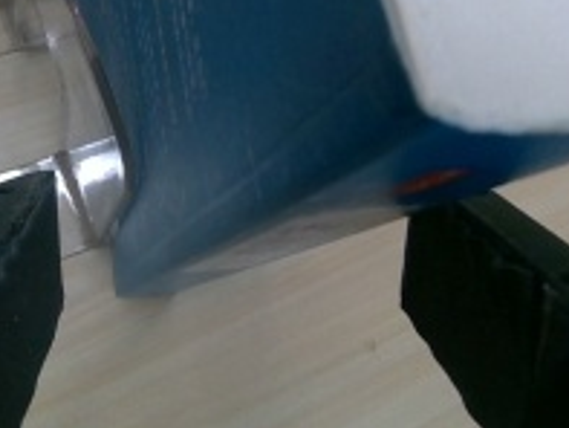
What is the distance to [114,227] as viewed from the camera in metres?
0.23

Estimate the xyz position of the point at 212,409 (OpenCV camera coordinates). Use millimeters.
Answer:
(-33, 86, 279)

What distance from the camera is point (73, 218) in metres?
0.27

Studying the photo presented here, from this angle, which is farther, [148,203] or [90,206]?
[90,206]

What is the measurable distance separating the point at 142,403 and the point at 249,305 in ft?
0.21

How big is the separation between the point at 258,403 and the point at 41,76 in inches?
7.06

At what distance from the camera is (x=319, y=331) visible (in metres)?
0.30

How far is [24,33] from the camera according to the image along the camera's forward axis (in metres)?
0.28

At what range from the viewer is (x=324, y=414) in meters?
0.30

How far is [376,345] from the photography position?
0.32 m

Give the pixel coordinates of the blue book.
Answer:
(255,47)

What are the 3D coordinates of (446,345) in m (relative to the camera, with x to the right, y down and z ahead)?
(0.023, 0.019, 0.100)

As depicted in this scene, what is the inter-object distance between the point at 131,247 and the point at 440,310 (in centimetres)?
13.2

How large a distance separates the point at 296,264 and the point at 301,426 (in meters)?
0.07

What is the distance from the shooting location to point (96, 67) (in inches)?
6.39

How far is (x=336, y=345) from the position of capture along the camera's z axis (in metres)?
0.31
